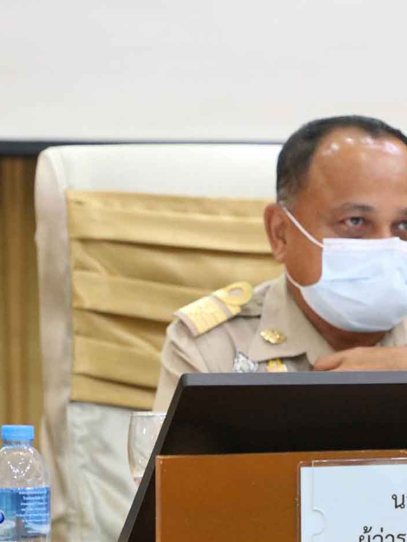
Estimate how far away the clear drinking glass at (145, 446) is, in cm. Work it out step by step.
Endpoints: (160, 412), (134, 482)
Actual span: about 6.8 cm
Span in the image = sqrt((160 - 134)^2 + (482 - 412)^2) = 75 px
Focal length: about 3630 px
Depth = focal length * actual span / span in the image = 3630 * 6.8 / 75 = 329.1 cm
